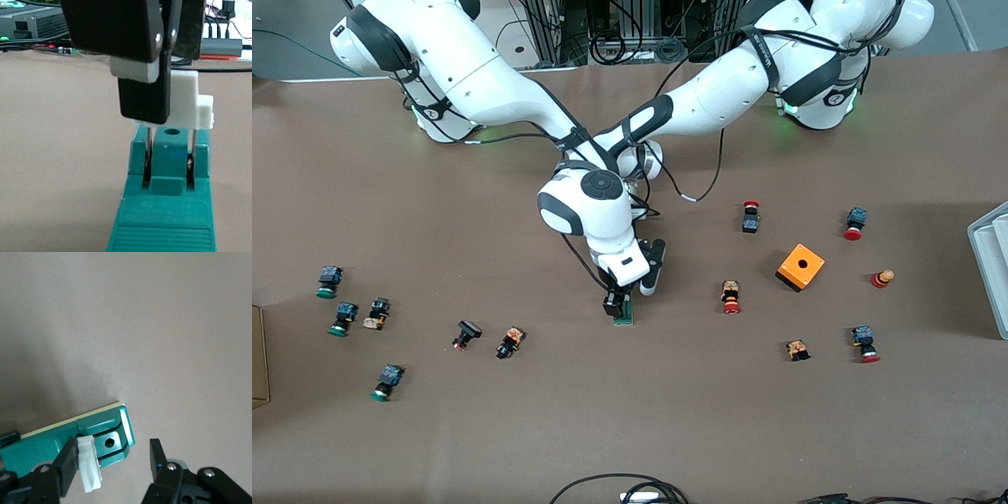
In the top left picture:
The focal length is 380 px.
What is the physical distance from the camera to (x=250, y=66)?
566mm

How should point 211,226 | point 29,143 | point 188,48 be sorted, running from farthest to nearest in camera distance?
1. point 29,143
2. point 188,48
3. point 211,226

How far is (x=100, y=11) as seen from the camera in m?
0.129

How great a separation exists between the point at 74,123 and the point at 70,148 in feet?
0.184

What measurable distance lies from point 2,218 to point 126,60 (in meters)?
0.134

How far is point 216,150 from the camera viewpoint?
0.966 feet

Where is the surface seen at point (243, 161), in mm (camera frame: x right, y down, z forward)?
(89, 26, 275)

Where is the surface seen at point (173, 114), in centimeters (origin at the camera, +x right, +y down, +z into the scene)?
(2.3, -0.6, 18.1)

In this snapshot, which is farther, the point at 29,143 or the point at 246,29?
the point at 246,29

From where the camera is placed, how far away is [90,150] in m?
0.307

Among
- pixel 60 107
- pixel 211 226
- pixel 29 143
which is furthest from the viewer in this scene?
pixel 60 107

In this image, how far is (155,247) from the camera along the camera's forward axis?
14.5cm

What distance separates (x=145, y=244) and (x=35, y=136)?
0.211 metres

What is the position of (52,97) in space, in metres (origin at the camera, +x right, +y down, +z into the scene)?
(-0.079, -0.030, 0.443)

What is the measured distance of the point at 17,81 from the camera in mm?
515

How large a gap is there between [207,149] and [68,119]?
209 mm

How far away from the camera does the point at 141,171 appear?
7.62 inches

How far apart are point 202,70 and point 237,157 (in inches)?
11.08

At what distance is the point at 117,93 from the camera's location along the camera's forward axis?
449 millimetres

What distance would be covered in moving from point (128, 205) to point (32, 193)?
98 mm

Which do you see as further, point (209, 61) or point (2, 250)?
point (209, 61)

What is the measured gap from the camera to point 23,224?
218mm

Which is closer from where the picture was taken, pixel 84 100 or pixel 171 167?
pixel 171 167
